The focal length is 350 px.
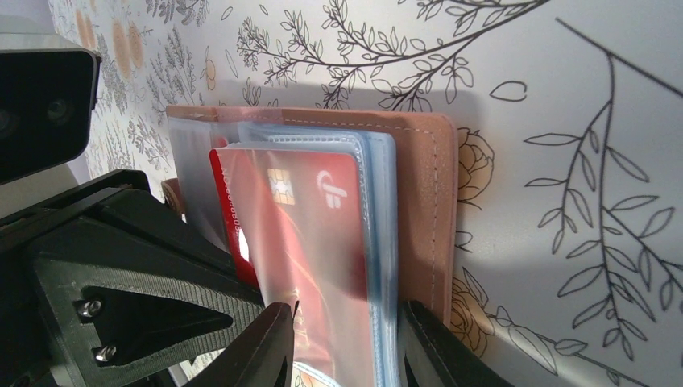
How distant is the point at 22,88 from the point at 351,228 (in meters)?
0.11

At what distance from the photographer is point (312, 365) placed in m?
0.13

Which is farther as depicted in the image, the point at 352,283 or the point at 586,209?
the point at 352,283

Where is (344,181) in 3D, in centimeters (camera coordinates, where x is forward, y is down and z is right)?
(8.9, -0.4, 0.0)

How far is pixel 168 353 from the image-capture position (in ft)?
0.42

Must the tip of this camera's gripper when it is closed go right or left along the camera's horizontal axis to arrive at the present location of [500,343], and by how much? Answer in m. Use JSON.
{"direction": "right", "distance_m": 0.035}

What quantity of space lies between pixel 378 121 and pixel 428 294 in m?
0.05

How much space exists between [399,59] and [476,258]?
1.99 inches

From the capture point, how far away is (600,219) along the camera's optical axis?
0.06m

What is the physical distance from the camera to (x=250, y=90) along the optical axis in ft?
0.45

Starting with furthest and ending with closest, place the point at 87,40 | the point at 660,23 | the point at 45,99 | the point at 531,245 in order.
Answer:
the point at 87,40
the point at 45,99
the point at 531,245
the point at 660,23

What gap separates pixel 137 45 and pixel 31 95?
148 mm

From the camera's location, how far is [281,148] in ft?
0.33

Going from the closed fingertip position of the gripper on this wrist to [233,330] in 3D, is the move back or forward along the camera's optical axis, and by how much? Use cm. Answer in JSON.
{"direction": "forward", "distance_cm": 3.0}

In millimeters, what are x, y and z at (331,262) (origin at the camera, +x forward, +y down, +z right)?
(102, 19, -3)

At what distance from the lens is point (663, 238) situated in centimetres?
5.5

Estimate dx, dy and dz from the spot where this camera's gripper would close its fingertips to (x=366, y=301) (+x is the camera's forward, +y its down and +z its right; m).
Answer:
(0.002, -0.005, 0.005)

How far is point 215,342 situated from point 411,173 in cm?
9.8

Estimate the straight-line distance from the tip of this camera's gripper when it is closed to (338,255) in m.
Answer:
0.02

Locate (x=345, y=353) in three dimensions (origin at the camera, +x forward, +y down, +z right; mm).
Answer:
(111, 51, 1)

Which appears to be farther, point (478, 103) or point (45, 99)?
point (45, 99)

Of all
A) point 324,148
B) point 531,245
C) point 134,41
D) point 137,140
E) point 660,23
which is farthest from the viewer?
point 137,140

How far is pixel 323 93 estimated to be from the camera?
0.11 meters

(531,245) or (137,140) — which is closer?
(531,245)

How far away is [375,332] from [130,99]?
276 mm

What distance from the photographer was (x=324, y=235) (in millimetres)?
100

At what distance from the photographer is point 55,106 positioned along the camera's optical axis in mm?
115
